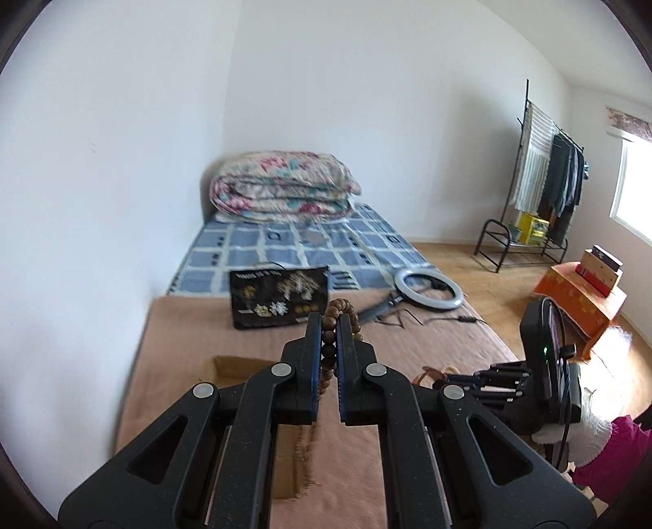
The black bag lies at roughly 57 centimetres from the camera.
The distance from the camera to the bed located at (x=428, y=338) is 61 centimetres.
Judging from the image, the black bag is about 23 centimetres long.
